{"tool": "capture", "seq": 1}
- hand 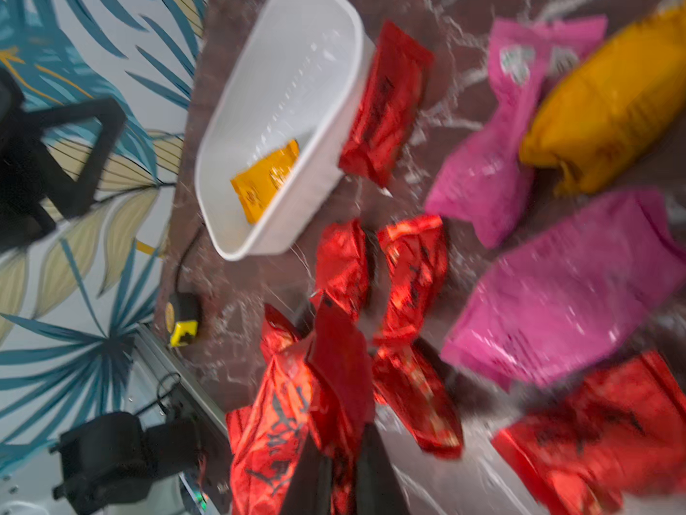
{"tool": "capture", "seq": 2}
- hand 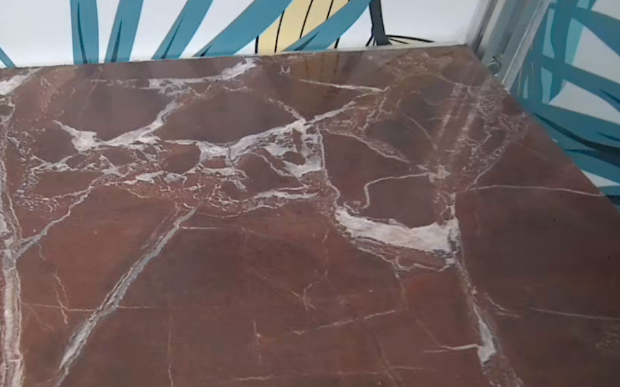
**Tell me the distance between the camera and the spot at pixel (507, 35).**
approximately 0.477m

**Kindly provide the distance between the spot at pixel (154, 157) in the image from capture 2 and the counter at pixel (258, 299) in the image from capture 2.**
approximately 0.121m

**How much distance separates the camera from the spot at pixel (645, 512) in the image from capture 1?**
approximately 0.169m

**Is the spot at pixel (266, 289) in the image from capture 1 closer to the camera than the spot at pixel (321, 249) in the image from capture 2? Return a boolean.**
false

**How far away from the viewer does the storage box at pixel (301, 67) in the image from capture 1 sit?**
approximately 0.362m

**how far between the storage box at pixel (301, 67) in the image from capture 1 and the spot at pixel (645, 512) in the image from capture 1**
approximately 0.424m

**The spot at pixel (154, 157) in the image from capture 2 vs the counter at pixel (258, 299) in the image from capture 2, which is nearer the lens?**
the counter at pixel (258, 299) in the image from capture 2

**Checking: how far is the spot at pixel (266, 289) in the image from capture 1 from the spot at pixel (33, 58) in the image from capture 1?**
approximately 0.495m

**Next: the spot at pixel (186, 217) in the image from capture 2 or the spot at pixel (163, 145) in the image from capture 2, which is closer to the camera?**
the spot at pixel (186, 217) in the image from capture 2

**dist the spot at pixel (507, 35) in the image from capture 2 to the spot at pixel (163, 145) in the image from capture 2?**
approximately 0.311m

